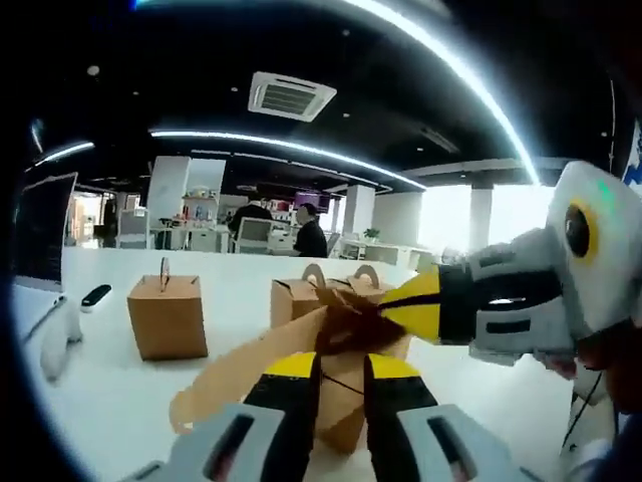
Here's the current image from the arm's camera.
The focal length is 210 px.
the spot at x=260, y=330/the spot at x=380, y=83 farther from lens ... spot at x=380, y=83
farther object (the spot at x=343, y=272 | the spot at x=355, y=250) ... spot at x=355, y=250
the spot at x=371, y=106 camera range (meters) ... 2.25
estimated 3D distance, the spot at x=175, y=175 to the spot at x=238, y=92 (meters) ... 2.71
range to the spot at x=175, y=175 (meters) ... 3.35
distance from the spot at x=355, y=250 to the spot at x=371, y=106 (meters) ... 2.85
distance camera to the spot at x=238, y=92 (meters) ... 1.87
